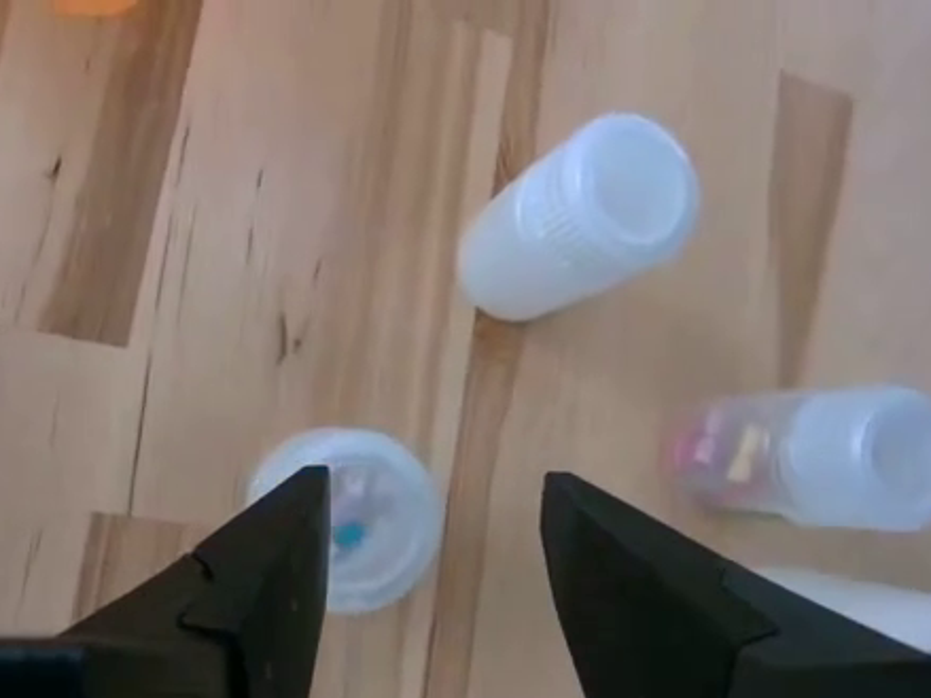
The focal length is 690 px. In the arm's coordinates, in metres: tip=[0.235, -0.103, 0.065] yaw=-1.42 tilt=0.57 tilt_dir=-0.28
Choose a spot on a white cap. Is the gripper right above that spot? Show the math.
White cap: at (870, 452)
Where the gripper would land: (424, 507)
Error right in the picture ≈ 0.104 m
Error up in the picture ≈ 0.012 m
Picture right, in the arm's axes = (cos(yaw), sin(yaw)) = (cos(-1.42), sin(-1.42)) = (0.150, -0.989)
Picture up, in the arm's axes = (-sin(yaw), cos(yaw)) = (0.989, 0.150)
Move = error right × picture right + error up × picture up = 0.104 × (0.150, -0.989) + 0.012 × (0.989, 0.150) = (0.027, -0.101) m
Target = tip + move = (0.235, -0.103) + (0.027, -0.101) = (0.262, -0.204) m
Distance to move = √(0.027² + (-0.101)²) = 0.105 m
Lined up (within 0.02 m)? 0.105 ≥ 0.02, so no
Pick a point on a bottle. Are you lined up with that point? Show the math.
Bottle: at (592, 219)
Where the gripper would land: (424, 507)
Error right in the picture ≈ 0.036 m
Error up in the picture ≈ 0.057 m
Picture right, in the arm's axes = (cos(yaw), sin(yaw)) = (cos(-1.42), sin(-1.42)) = (0.150, -0.989)
Picture up, in the arm's axes = (-sin(yaw), cos(yaw)) = (0.989, 0.150)
Move = error right × picture right + error up × picture up = 0.036 × (0.150, -0.989) + 0.057 × (0.989, 0.150) = (0.062, -0.027) m
Target = tip + move = (0.235, -0.103) + (0.062, -0.027) = (0.297, -0.130) m
Distance to move = √(0.062² + (-0.027)²) = 0.068 m
Lined up (within 0.02 m)? 0.068 ≥ 0.02, so no
